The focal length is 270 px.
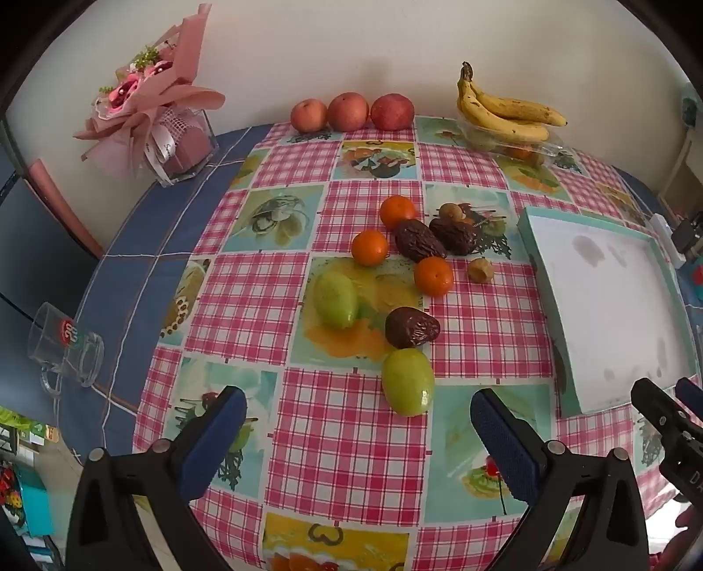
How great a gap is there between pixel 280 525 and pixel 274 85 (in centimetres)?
69.3

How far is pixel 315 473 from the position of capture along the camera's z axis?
180mm

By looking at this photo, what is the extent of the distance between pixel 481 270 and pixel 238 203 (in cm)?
32.9

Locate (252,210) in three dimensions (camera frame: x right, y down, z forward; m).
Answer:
(-0.140, -0.134, 0.329)

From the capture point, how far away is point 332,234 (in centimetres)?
29.3

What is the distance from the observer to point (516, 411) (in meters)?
0.19

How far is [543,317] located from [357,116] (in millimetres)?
420

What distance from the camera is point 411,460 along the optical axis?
0.591 feet

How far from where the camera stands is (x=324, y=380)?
0.718ft

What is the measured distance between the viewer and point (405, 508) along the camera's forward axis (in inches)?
6.32

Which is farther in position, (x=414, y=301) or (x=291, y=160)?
(x=291, y=160)

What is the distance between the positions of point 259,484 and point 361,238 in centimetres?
23.8

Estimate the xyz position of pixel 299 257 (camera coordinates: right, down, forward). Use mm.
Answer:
(-61, -56, 281)

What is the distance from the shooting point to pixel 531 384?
0.20m

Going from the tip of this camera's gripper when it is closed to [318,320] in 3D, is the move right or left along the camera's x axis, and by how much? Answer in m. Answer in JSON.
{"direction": "left", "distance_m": 0.034}

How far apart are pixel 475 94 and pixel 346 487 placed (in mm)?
536

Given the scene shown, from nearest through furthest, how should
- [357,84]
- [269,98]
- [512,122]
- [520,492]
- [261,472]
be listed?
[520,492], [261,472], [512,122], [357,84], [269,98]

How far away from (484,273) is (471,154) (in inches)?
10.01

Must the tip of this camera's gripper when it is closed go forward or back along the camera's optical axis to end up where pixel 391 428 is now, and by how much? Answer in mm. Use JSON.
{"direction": "forward", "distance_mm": 64}

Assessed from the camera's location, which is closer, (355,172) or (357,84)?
(355,172)

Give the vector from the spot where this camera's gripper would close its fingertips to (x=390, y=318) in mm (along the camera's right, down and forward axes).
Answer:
(27, -27, 82)

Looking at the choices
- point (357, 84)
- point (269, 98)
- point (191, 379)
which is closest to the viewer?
point (191, 379)

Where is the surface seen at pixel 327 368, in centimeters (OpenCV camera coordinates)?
(-2.4, 5.0, 22.3)

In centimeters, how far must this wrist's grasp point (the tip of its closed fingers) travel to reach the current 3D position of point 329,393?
9.2

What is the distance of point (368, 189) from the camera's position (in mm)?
322

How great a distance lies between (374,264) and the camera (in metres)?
0.25

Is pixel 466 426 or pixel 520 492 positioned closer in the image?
pixel 520 492
